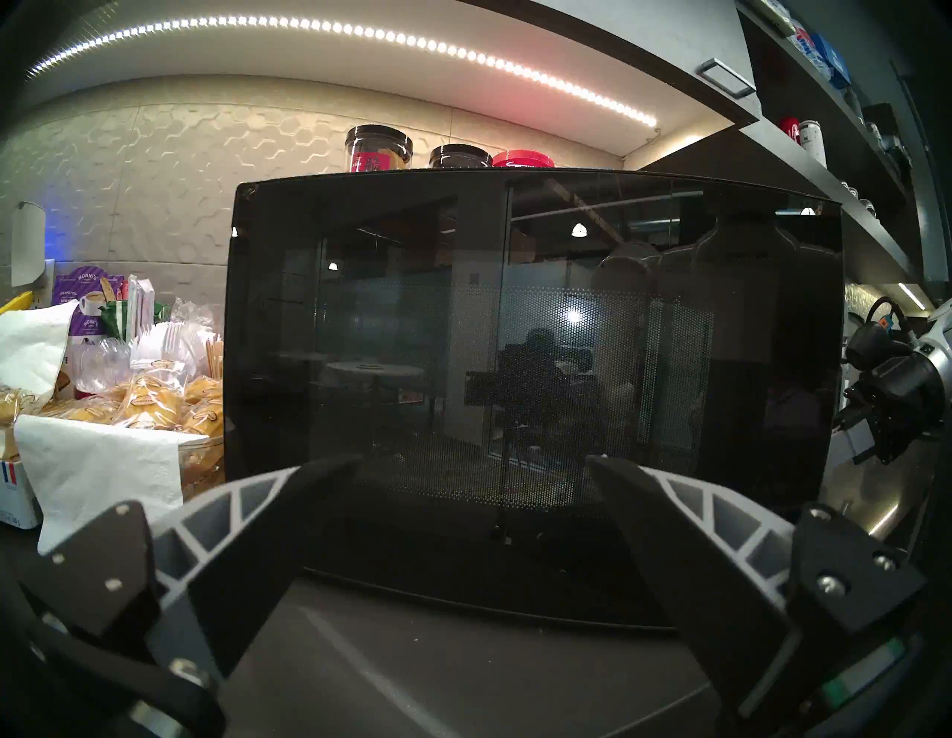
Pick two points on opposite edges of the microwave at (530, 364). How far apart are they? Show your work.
Physical size ~ 29.5 cm
Edge pixels: (517, 614), (542, 169)
Size in pixels = sqrt((542 - 517)**2 + (614 - 169)**2) = 446 px
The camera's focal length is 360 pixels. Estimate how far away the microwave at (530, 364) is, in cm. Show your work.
Depth = focal length * physical size / size in pixels = 360 * 29.5 / 446 = 23.8 cm
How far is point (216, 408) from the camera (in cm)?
31.6
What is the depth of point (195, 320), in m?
0.459
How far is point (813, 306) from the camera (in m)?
0.190
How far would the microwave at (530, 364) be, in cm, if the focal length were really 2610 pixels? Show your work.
Depth = focal length * physical size / size in pixels = 2610 * 29.5 / 446 = 172.6 cm
